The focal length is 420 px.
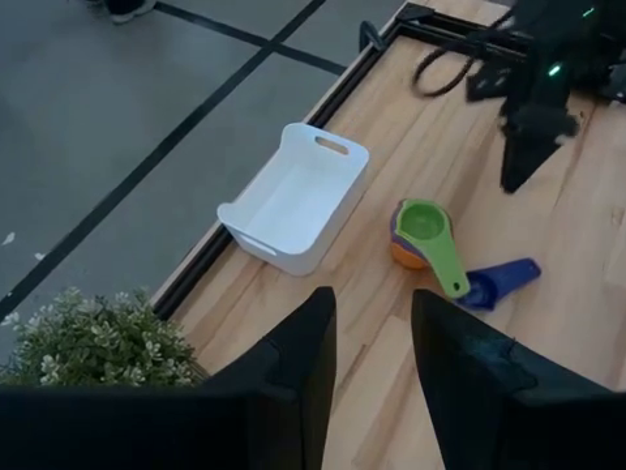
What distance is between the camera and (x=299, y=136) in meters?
0.628

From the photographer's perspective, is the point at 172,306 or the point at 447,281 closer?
the point at 447,281

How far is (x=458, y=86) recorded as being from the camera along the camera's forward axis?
749mm

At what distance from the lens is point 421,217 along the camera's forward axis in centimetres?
54.3

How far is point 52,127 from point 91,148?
276 millimetres

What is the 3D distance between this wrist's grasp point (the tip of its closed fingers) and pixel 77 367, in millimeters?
298

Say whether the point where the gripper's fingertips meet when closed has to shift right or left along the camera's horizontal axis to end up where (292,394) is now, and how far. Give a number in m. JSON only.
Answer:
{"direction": "left", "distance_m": 0.021}

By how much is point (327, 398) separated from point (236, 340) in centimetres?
48.5

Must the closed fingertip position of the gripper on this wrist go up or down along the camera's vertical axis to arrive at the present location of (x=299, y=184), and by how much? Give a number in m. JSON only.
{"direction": "up", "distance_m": 0.098}

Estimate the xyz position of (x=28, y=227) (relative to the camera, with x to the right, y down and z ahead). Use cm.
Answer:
(-115.5, -2.9, 179.1)

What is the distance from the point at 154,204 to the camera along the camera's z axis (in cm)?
178.7

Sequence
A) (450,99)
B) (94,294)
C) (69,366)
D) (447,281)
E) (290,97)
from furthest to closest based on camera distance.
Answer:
(290,97)
(94,294)
(450,99)
(447,281)
(69,366)

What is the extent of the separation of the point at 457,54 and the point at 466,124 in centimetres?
19.0

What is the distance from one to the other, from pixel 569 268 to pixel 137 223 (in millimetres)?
1594

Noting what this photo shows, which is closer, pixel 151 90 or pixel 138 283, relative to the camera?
pixel 138 283

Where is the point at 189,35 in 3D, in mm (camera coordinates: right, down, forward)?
(-679, -1104, 2394)

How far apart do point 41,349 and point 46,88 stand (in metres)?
2.396

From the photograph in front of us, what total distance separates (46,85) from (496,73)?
8.154 ft

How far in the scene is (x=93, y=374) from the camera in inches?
12.84

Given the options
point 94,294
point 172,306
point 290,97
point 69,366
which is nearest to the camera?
point 69,366

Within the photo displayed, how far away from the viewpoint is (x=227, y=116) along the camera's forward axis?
6.613 ft

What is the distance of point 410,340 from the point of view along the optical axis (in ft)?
1.716

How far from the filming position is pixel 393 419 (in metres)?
0.478

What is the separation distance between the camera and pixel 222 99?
208.1cm

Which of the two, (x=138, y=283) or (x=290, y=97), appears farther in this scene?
(x=290, y=97)

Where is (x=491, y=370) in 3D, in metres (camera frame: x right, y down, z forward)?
(0.028, 0.021, 0.064)

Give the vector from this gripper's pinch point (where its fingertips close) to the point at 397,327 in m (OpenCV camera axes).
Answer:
(0.090, 0.098, 0.425)
